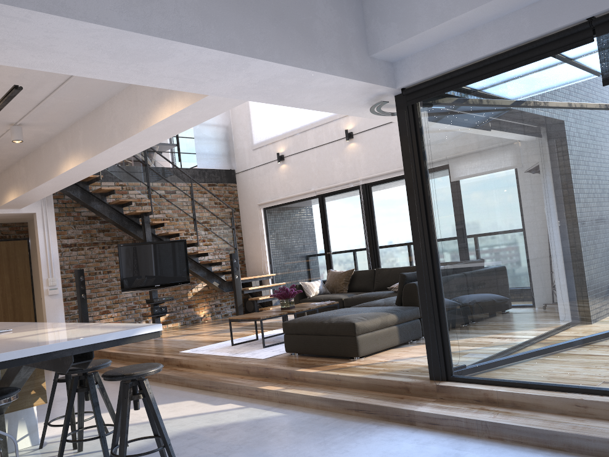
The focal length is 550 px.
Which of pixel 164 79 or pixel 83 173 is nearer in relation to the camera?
pixel 164 79

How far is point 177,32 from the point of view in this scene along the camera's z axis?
2624 millimetres

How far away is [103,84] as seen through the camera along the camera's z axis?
4773 mm

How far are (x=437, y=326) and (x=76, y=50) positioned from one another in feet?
9.15

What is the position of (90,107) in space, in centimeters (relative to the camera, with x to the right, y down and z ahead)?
(-208, -118, 534)

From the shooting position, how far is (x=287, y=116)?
10.1m

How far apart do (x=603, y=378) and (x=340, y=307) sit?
15.7 feet

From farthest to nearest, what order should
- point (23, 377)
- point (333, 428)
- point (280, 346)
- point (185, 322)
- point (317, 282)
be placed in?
1. point (185, 322)
2. point (317, 282)
3. point (280, 346)
4. point (333, 428)
5. point (23, 377)

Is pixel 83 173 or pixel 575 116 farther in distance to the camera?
pixel 83 173

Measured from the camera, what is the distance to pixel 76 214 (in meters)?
8.96

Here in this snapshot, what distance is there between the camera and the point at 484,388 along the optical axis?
3.47 metres

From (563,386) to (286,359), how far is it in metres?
2.72

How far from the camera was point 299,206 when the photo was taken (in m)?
10.1

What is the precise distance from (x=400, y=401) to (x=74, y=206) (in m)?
7.00

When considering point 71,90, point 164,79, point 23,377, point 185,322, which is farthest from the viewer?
point 185,322

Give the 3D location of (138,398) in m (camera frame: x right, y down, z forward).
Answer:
(-0.97, 0.99, 3.18)

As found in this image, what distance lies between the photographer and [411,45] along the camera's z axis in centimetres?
352

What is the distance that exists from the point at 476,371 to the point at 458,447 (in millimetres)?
694

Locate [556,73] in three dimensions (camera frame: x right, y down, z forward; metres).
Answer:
(1.46, -0.90, 3.19)

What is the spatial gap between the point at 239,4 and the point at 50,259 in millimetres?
6954

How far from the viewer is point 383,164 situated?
854 centimetres

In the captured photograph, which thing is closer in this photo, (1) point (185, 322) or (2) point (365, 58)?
(2) point (365, 58)

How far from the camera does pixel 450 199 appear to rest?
147 inches
